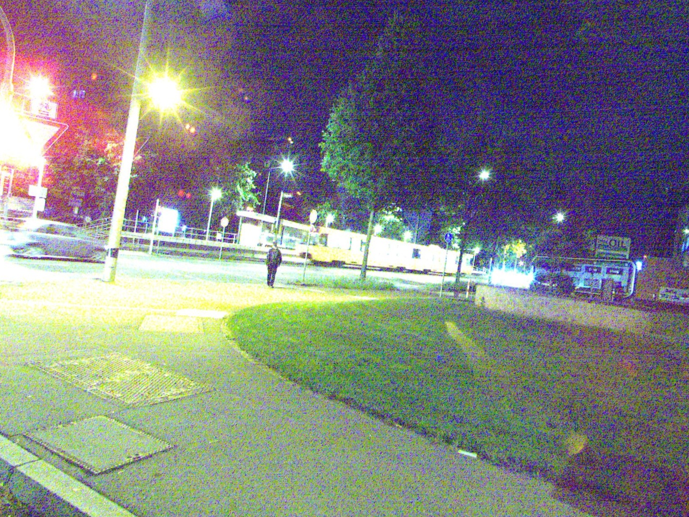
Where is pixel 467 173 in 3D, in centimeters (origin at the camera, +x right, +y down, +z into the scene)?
(944, -628, 3638)

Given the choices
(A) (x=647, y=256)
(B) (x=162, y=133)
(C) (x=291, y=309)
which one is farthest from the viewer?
(B) (x=162, y=133)

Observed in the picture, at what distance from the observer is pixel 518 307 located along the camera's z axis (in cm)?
800

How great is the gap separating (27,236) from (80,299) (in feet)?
33.4

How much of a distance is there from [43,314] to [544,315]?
8.01 m

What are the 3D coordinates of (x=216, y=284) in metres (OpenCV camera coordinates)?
(-4.58, 0.89, 17.28)

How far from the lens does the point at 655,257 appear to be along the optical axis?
183ft

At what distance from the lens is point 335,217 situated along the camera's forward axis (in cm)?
7205

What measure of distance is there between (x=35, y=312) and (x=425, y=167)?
1867 cm

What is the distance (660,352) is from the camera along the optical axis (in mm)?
6080

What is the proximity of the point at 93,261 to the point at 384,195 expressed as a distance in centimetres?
1360

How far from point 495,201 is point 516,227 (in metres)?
10.3

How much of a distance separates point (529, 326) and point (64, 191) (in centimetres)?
5438

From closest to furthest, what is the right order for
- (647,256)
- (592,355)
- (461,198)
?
(592,355), (461,198), (647,256)

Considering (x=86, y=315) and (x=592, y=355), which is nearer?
(x=592, y=355)

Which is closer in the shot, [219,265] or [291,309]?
[291,309]

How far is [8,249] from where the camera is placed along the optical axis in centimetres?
1717

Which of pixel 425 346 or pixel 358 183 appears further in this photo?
pixel 358 183

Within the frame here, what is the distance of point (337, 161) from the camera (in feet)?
82.5

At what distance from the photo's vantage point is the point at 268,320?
28.0ft

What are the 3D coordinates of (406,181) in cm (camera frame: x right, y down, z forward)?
(299, -356, 2294)

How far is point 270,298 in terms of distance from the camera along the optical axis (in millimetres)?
13880

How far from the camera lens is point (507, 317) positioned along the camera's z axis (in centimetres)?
723
